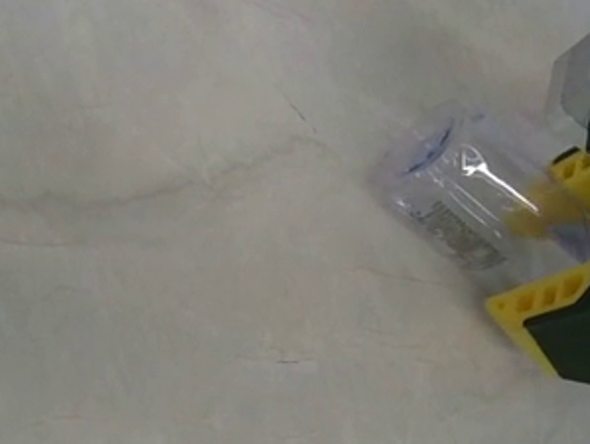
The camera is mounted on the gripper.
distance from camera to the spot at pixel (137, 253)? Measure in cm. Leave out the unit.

26.6

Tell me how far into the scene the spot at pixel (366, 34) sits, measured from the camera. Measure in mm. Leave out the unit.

403

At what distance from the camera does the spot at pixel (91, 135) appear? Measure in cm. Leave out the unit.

27.2

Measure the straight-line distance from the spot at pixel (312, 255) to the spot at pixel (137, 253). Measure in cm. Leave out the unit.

8.1

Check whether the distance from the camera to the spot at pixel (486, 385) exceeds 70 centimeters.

Nope.

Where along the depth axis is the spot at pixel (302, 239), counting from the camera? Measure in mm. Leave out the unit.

319

